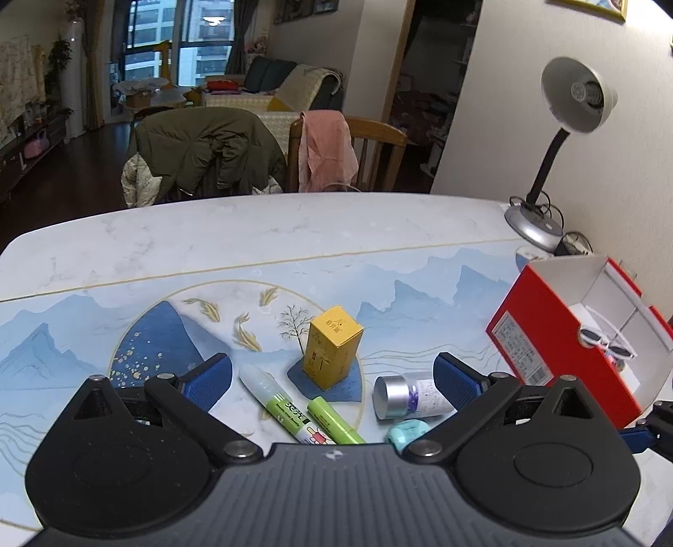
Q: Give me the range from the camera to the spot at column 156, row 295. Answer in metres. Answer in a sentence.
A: The camera sees the spot at column 156, row 295 at a depth of 0.327 m.
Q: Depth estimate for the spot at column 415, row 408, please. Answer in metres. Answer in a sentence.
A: From where the picture was taken, the spot at column 415, row 408 is about 0.243 m away.
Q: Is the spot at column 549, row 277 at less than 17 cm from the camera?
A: no
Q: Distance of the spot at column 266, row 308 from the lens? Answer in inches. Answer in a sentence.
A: The camera sees the spot at column 266, row 308 at a depth of 13.5 in.
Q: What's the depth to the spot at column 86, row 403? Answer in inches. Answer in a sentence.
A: The spot at column 86, row 403 has a depth from the camera of 2.6 in.
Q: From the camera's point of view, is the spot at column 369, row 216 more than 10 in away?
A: yes
